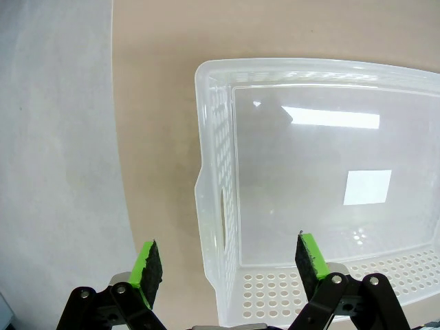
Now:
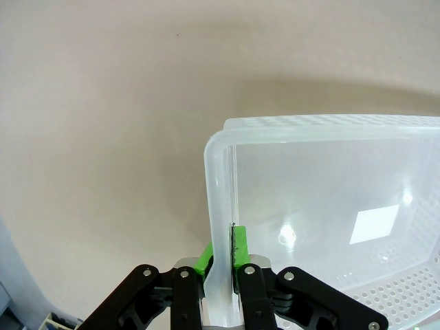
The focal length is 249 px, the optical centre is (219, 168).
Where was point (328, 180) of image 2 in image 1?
out of view
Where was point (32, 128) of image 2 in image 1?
[304, 102]
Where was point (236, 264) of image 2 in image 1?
on the gripper
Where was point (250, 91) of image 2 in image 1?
out of view
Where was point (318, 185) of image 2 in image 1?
out of view
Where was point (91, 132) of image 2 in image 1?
[389, 118]
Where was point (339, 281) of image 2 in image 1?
out of view
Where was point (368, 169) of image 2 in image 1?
out of view
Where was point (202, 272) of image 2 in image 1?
on the gripper
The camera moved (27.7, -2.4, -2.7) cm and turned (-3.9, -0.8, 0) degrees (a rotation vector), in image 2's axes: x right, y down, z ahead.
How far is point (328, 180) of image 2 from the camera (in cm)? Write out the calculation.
In image 1: out of view, so can't triangulate
Depth by eye ≈ 18.4 cm
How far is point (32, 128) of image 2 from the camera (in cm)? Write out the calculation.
In image 1: (304, 102)
Lens distortion: too large to triangulate
Depth by eye ≈ 21.6 cm
